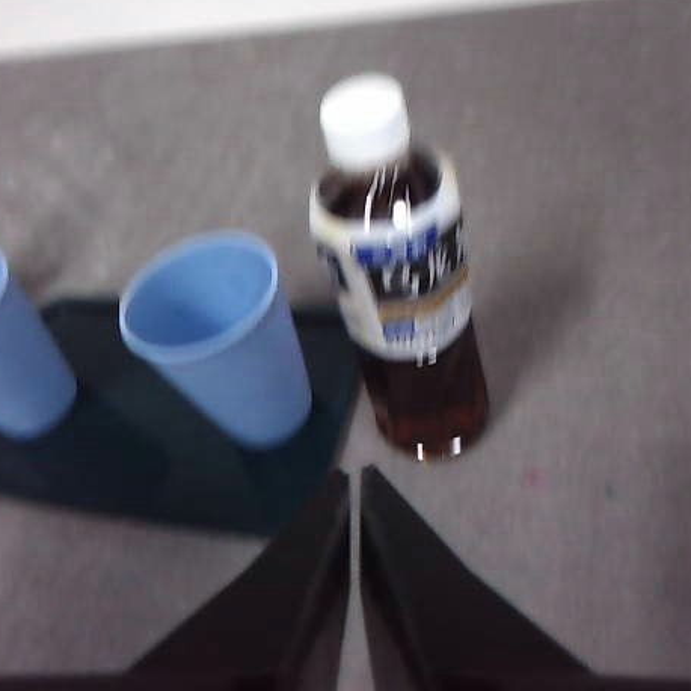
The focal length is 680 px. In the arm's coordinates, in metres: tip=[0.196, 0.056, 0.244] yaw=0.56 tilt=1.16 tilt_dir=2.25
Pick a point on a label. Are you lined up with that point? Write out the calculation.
Label: at (397, 272)
Going straight down, the gripper lands: below the image
Gap right in the image ≈ 0.000 m
Gap up in the image ≈ 0.133 m
Image right, in the arm's axes = (cos(yaw), sin(yaw)) = (cos(0.56), sin(0.56)) = (0.847, 0.531)
Image up, in the arm's axes = (-sin(yaw), cos(yaw)) = (-0.531, 0.847)
Move = gap right × image right + gap up × image up = 0.000 × (0.847, 0.531) + 0.133 × (-0.531, 0.847) = (-0.071, 0.113) m
Goal = tip + move = (0.196, 0.056) + (-0.071, 0.113) = (0.125, 0.169) m
Length of the move = √((-0.071)² + 0.113²) = 0.133 m
Lined up (within 0.02 m)? 0.133 ≥ 0.02, so no
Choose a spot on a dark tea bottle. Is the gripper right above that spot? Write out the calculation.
Dark tea bottle: at (385, 204)
Going straight down, the gripper lands: below the image
Gap right in the image ≈ 0.001 m
Gap up in the image ≈ 0.142 m
Image right, in the arm's axes = (cos(yaw), sin(yaw)) = (cos(0.56), sin(0.56)) = (0.847, 0.531)
Image up, in the arm's axes = (-sin(yaw), cos(yaw)) = (-0.531, 0.847)
Move = gap right × image right + gap up × image up = 0.001 × (0.847, 0.531) + 0.142 × (-0.531, 0.847) = (-0.075, 0.121) m
Goal = tip + move = (0.196, 0.056) + (-0.075, 0.121) = (0.121, 0.177) m
Length of the move = √((-0.075)² + 0.121²) = 0.142 m
Lined up (within 0.02 m)? 0.142 ≥ 0.02, so no
